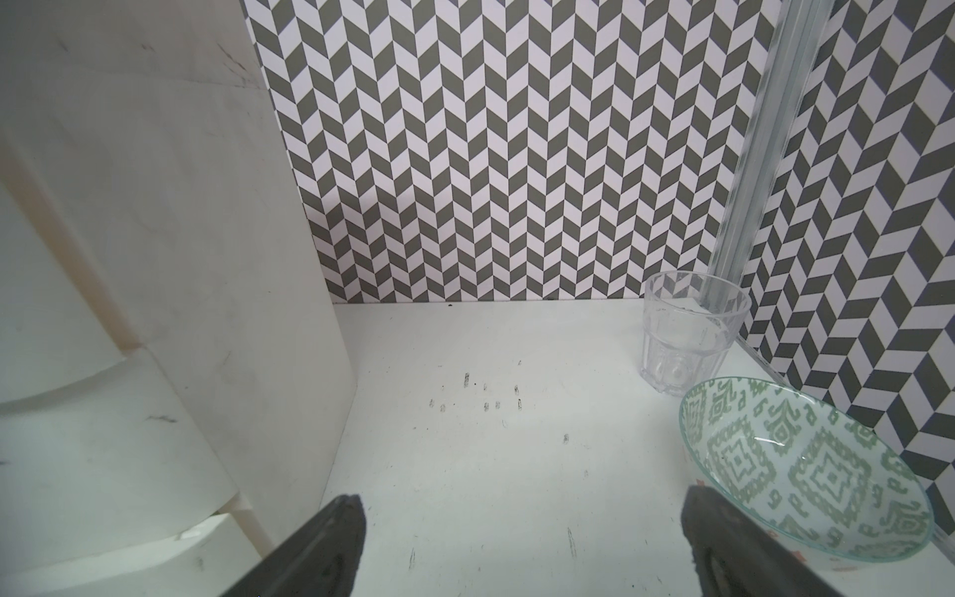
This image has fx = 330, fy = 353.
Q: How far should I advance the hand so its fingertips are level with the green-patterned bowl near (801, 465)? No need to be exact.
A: That'd be 10 centimeters.
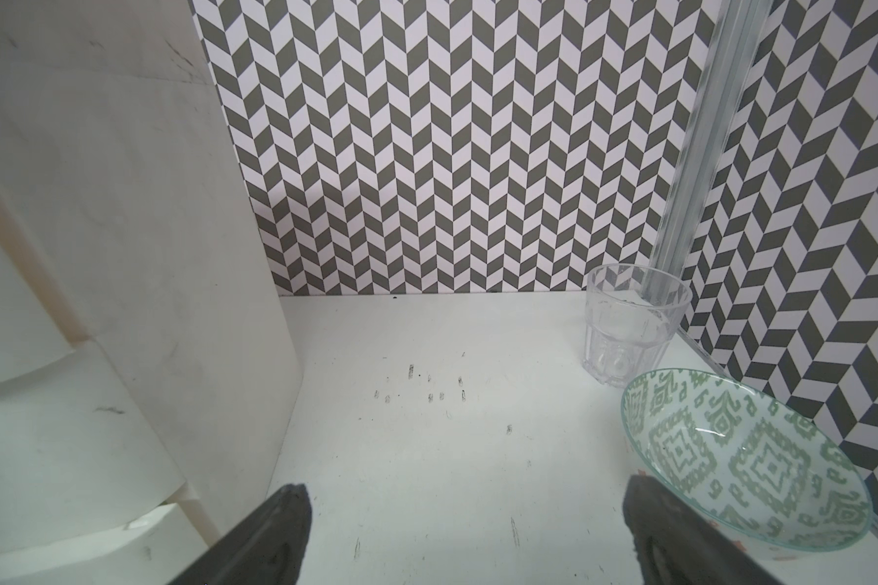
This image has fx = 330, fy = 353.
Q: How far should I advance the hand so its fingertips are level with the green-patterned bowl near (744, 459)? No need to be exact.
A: That'd be 9 centimeters.
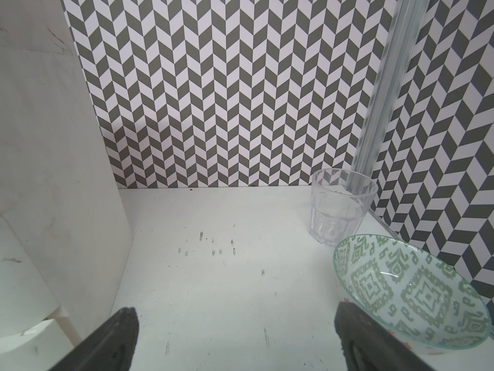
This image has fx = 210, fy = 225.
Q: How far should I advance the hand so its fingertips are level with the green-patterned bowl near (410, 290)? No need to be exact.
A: That'd be 9 centimeters.
